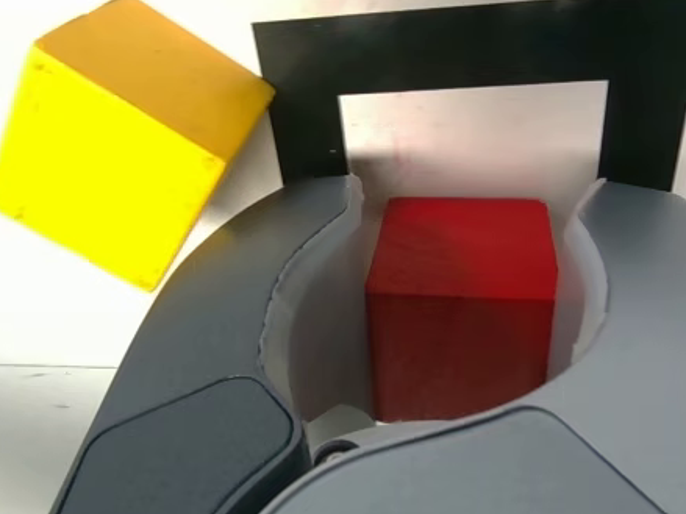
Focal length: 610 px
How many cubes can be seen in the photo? There are two cubes in the photo.
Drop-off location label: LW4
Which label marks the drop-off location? LW4
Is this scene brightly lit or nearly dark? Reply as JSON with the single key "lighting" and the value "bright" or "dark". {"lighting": "bright"}
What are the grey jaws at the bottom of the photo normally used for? Gripping and holding objects
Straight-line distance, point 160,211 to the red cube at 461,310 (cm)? 6.3
